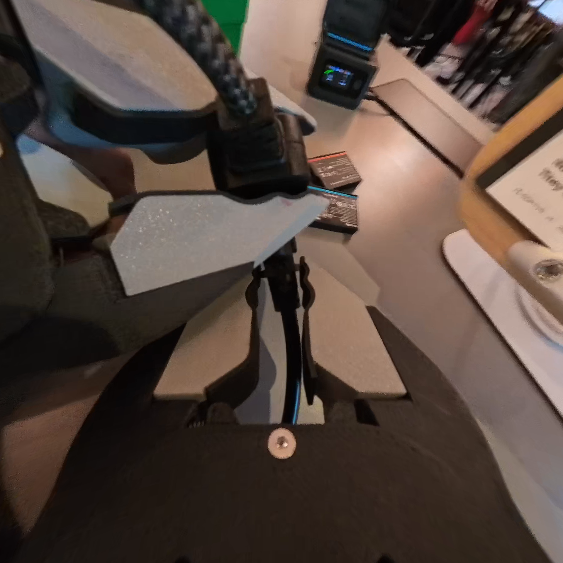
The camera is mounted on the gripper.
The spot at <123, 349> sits 60 mm from the camera.
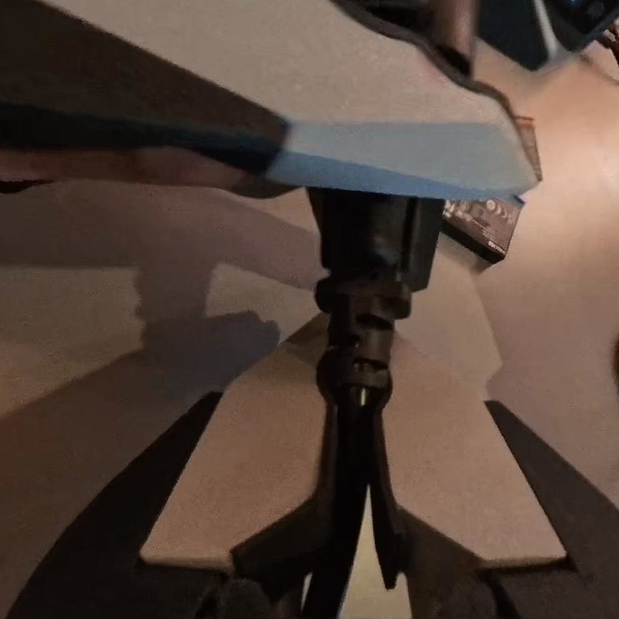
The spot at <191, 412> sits 92 mm from the camera.
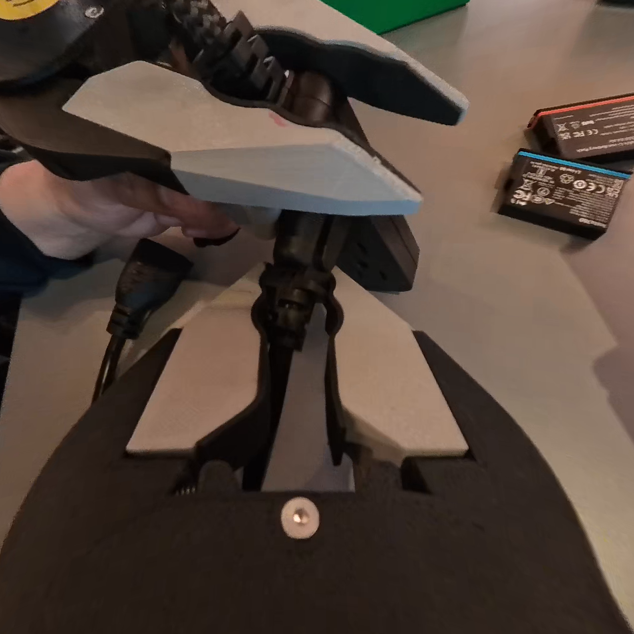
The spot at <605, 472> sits 151 mm from the camera.
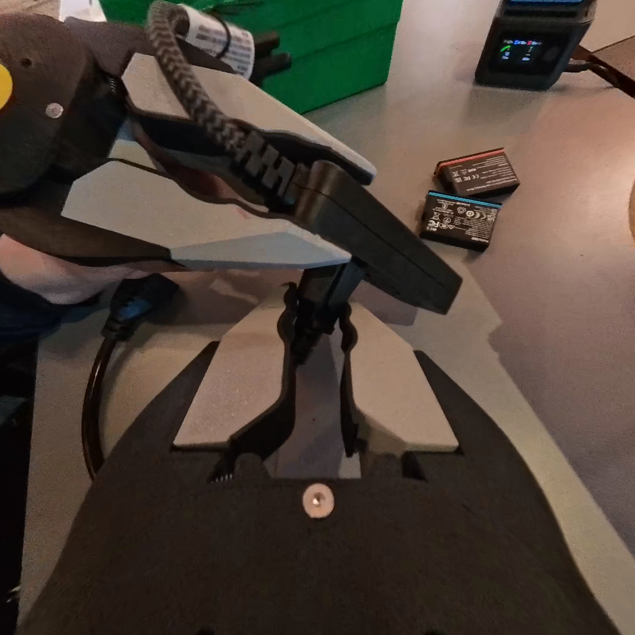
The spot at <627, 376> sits 164 mm from the camera.
